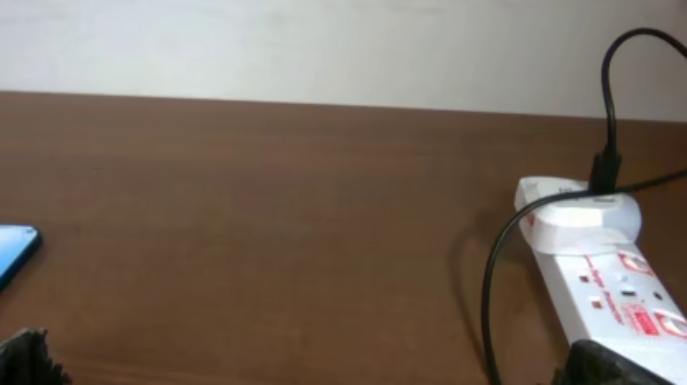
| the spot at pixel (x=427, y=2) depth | 56.5 centimeters |
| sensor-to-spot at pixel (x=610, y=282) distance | 33.8 centimeters |
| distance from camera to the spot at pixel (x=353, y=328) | 33.1 centimeters |
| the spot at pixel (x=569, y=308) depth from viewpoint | 32.9 centimeters |
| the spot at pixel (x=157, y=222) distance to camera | 41.1 centimeters |
